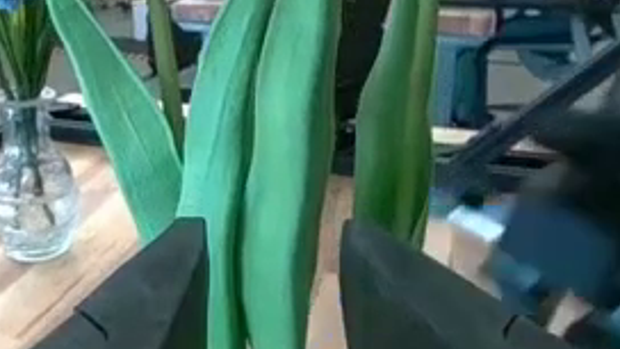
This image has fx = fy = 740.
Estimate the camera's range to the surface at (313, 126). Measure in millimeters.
127mm
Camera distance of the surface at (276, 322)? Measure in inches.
5.2in
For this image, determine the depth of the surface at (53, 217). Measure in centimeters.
54.2cm
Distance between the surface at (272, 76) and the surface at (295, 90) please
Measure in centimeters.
0.5cm
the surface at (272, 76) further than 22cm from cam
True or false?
false
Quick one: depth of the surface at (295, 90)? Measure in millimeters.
126mm
